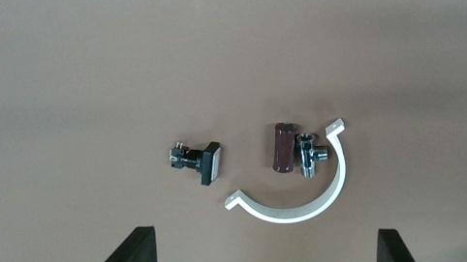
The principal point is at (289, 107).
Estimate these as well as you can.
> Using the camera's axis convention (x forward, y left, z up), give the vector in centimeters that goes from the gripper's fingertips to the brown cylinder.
(31.3, -0.5, 3.1)
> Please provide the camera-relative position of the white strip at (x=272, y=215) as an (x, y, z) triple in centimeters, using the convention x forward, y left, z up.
(53.1, 2.4, -15.2)
